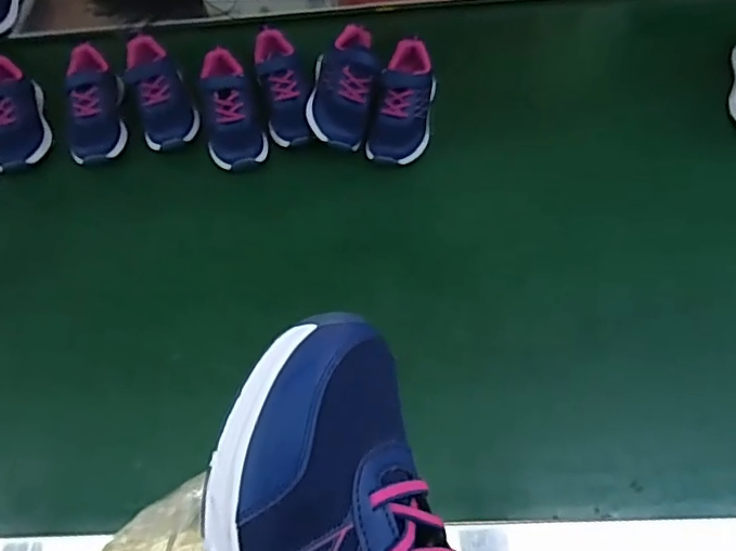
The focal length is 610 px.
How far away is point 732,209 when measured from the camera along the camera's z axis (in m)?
0.81

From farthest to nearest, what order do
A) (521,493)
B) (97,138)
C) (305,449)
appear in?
1. (97,138)
2. (521,493)
3. (305,449)

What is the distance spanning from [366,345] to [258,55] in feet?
2.37

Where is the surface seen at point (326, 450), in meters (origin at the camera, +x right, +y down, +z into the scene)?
(-0.015, 0.066, 0.228)

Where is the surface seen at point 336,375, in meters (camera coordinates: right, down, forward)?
(-0.012, 0.039, 0.240)

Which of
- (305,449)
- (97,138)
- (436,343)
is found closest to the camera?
(305,449)

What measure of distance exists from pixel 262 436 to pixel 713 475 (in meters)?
0.56

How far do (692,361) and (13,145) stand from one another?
0.94 m

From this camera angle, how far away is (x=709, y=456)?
0.62m

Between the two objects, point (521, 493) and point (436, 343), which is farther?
point (436, 343)

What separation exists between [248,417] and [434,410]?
462 mm

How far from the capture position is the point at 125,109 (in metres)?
0.90

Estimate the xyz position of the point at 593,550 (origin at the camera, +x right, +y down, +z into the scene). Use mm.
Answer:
(306, 375, 831)

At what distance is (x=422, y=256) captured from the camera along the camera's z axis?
769 millimetres

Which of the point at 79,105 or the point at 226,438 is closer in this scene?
the point at 226,438

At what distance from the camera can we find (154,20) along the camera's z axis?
3.337 ft

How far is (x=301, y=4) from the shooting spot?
0.99 meters

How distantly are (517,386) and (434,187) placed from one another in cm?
28.8

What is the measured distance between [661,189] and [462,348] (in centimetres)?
36.7

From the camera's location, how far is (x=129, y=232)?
0.84m

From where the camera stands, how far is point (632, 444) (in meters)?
0.64

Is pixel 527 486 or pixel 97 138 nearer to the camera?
pixel 527 486

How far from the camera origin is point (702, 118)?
0.86m
